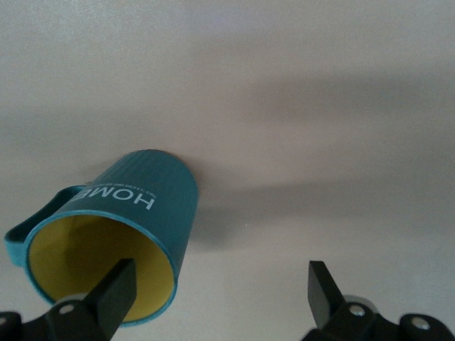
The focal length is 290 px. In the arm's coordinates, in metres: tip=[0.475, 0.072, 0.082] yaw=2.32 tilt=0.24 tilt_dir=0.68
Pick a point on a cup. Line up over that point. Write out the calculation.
Cup: pixel (135, 212)
Going straight down, the gripper lands at: (232, 195)
Offset right in the picture ~ -0.047 m
Offset up in the picture ~ 0.034 m, after correcting for the viewing angle (in raw pixels, the point is below the landing spot)
Picture right, in the arm's axes = (cos(yaw), sin(yaw)) = (cos(2.32), sin(2.32)) = (-0.681, 0.732)
Picture up, in the arm's axes = (-sin(yaw), cos(yaw)) = (-0.732, -0.681)
Move = offset right * picture right + offset up * picture up = -0.047 * (-0.681, 0.732) + 0.034 * (-0.732, -0.681) = (0.007, -0.058) m
New position = tip + move = (0.475, 0.072) + (0.007, -0.058) = (0.482, 0.014) m
Length of the move = sqrt(0.007**2 + (-0.058)**2) = 0.058 m
Already lined up (within 0.02 m)? 0.058 >= 0.02, so no
